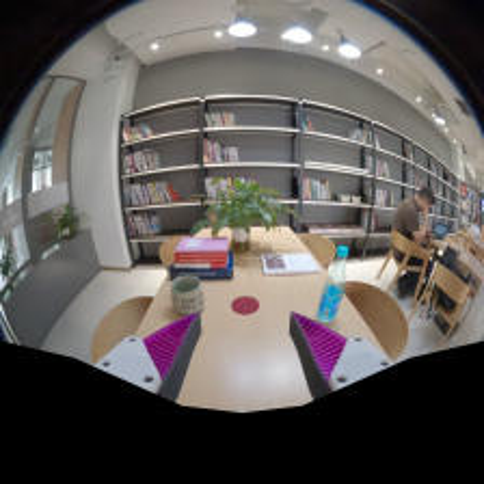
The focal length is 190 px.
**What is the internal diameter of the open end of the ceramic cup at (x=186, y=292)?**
about 3.4 inches

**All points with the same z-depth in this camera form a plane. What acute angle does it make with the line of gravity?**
about 21 deg

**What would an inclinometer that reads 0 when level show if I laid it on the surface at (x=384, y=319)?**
about 62 deg

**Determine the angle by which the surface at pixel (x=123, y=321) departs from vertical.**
about 25 deg

